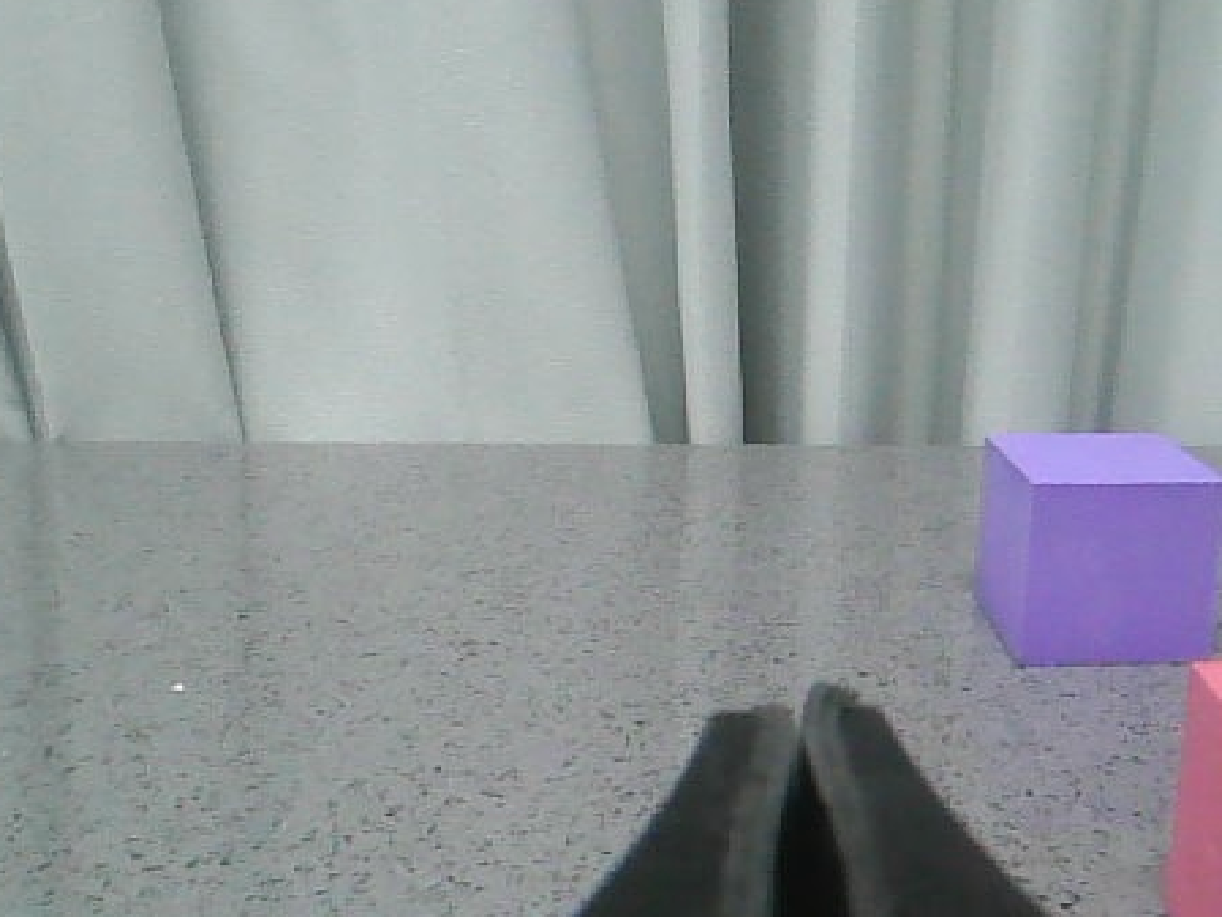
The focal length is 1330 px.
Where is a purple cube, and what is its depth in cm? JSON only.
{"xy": [1100, 548], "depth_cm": 40.7}
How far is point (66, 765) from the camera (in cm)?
34.7
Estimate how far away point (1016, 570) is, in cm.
42.1
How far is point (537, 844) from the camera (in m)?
0.314
